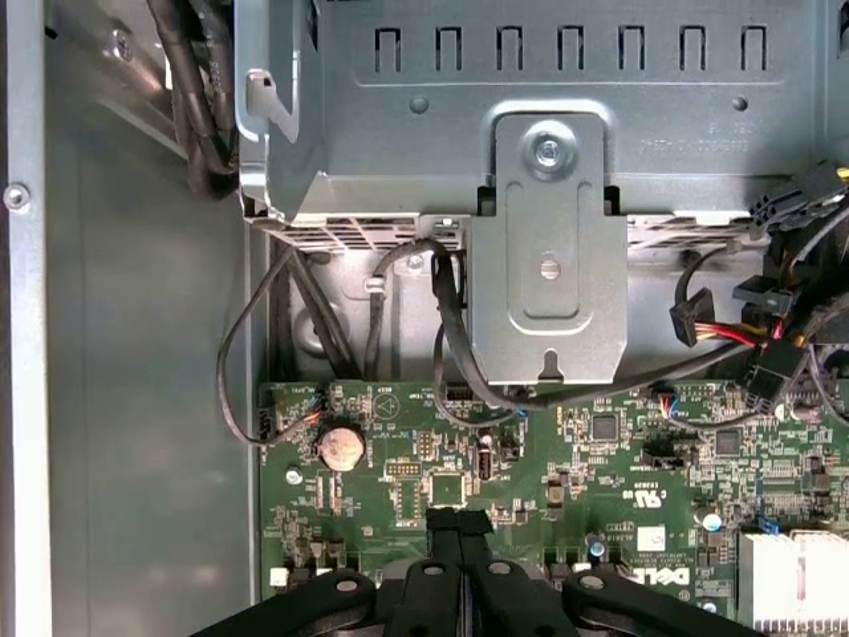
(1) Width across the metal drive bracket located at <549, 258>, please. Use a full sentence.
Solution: Width-wise, the metal drive bracket located at <549, 258> comes in at 4.8 cm.
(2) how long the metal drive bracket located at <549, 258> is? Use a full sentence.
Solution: Lengthwise, the metal drive bracket located at <549, 258> comes in at around 8.1 cm.
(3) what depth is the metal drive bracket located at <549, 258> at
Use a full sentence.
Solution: From the lens, the metal drive bracket located at <549, 258> is about 16.2 cm away.
